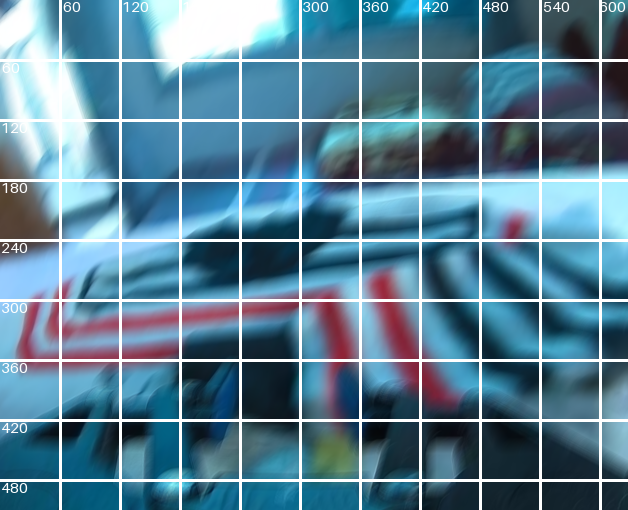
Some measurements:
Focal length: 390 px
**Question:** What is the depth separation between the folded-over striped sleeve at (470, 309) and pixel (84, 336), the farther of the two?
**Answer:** 6.0 cm

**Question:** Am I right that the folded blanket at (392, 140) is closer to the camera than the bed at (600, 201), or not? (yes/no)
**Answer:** no

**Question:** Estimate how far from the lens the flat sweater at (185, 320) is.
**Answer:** 26.2 cm

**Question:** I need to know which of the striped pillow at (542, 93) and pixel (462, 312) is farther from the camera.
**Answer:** the striped pillow at (542, 93)

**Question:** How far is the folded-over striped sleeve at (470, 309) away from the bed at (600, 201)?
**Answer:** 21.0 cm

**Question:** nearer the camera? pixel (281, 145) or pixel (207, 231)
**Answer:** pixel (207, 231)

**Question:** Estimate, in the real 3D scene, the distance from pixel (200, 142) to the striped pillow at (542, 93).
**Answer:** 145.0 cm

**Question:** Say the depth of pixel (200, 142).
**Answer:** 171.9 cm

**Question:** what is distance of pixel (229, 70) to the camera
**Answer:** 158.1 cm

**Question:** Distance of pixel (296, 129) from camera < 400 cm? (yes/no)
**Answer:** yes

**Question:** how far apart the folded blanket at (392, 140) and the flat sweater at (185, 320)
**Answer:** 95.6 cm

